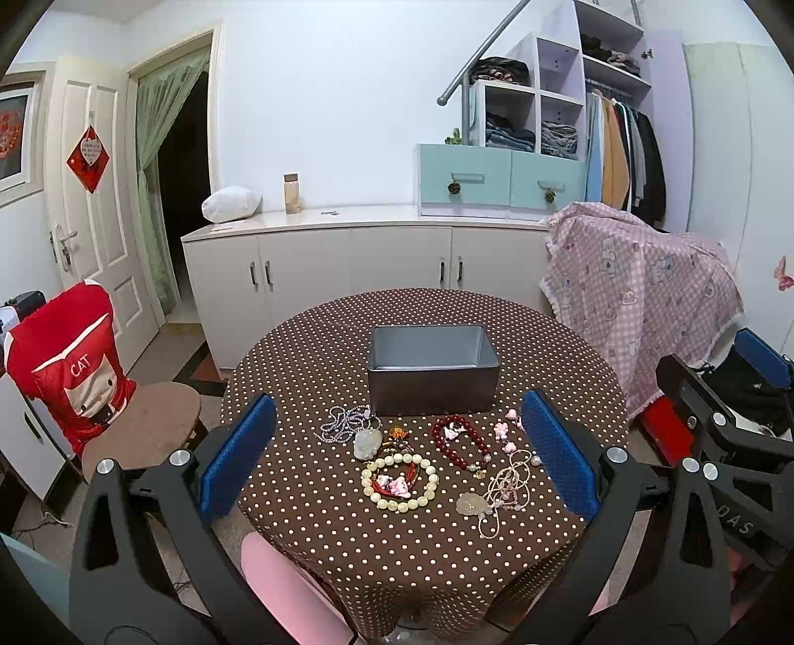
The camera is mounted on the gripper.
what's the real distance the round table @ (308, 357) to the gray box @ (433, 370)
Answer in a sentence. From the round table to the gray box it is 214 mm.
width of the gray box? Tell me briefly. The width of the gray box is 138 mm.
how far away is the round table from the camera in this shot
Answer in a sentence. The estimated depth of the round table from the camera is 436 mm.
